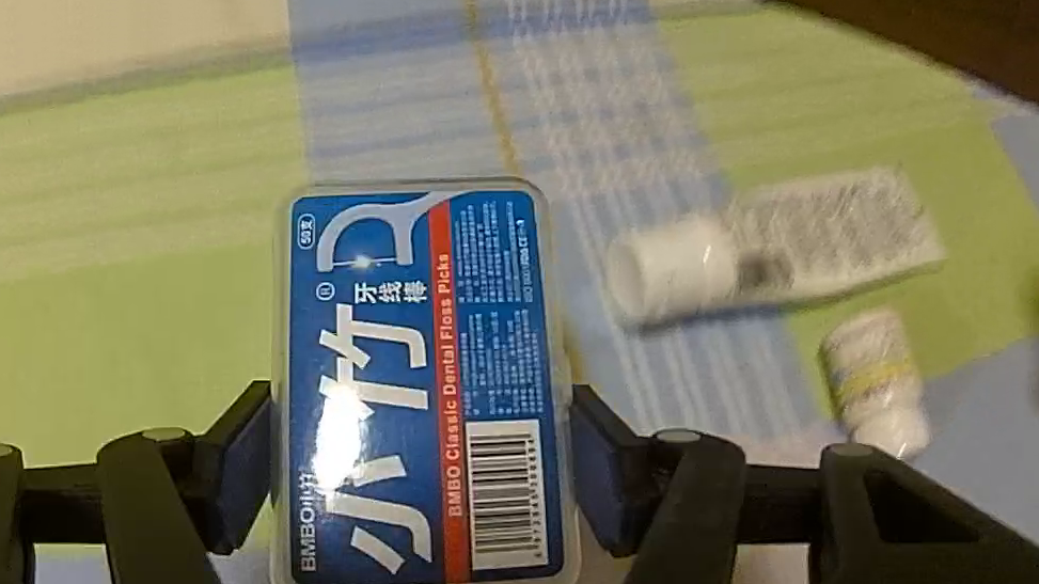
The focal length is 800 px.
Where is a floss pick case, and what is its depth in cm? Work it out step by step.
Pixel: (428, 384)
Endpoints: (277, 403), (557, 395)
Apparent size = √((557 - 277)² + (403 - 395)²) = 280 px
Actual size ≈ 4.8 cm
Distance from the camera = focal length × actual size / apparent size = 800 × 4.8 / 280 = 13.7 cm
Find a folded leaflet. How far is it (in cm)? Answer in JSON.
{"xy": [839, 224], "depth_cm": 25.4}
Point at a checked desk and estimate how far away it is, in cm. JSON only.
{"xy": [71, 43], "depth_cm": 29.5}
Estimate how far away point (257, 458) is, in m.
0.121
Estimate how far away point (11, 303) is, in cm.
24.2
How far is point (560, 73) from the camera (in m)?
0.295
